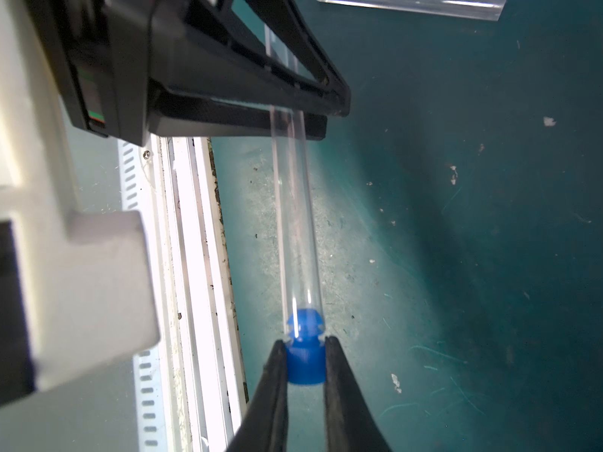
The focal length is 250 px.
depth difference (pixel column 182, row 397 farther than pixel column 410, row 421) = 76 millimetres
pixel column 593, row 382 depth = 147 millimetres
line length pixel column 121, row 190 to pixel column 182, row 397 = 234 millimetres
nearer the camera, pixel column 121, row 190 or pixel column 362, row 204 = Pixel column 362, row 204
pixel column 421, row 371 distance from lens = 178 millimetres
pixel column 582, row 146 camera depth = 152 millimetres
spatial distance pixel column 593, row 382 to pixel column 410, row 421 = 103 millimetres
